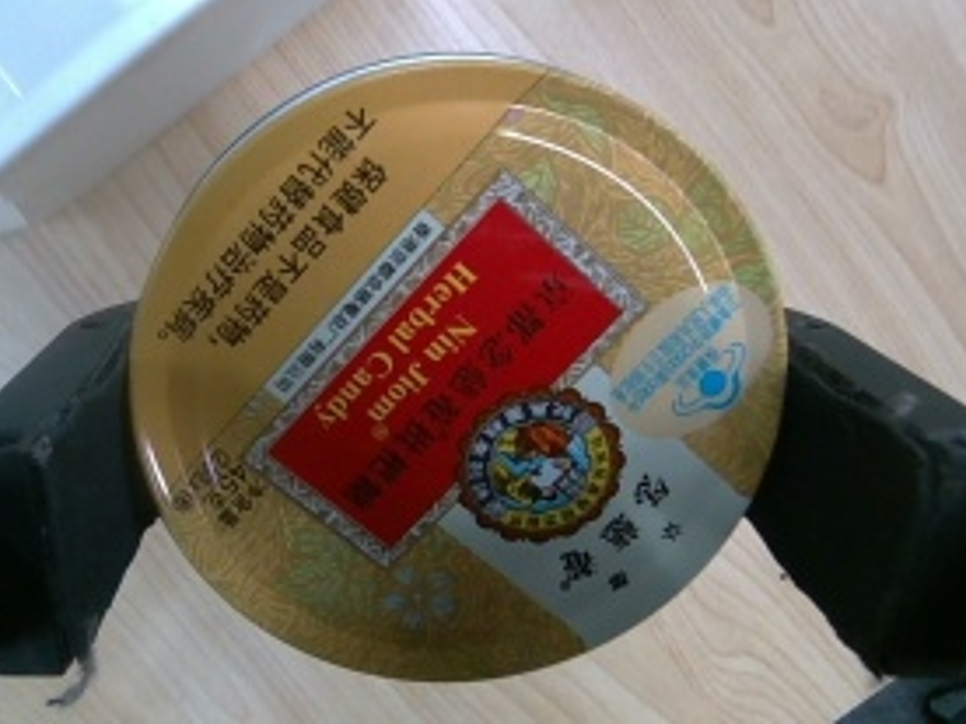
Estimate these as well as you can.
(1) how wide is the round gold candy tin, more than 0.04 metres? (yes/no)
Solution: Yes
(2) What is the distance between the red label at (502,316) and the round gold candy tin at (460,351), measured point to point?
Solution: 0.005 metres
